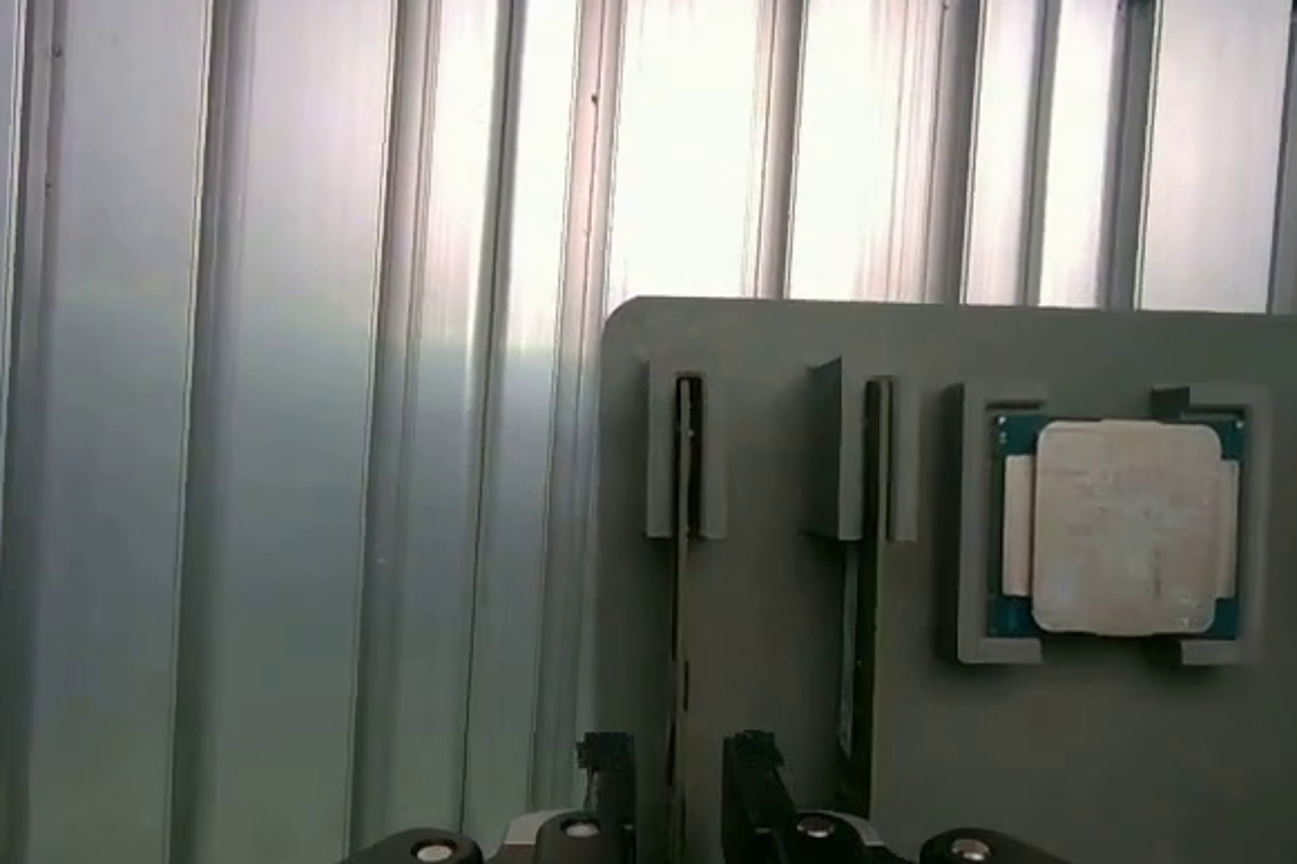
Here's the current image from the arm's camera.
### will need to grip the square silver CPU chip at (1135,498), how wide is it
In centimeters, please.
4.2 centimeters

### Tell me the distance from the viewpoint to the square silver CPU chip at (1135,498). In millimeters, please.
177 millimeters

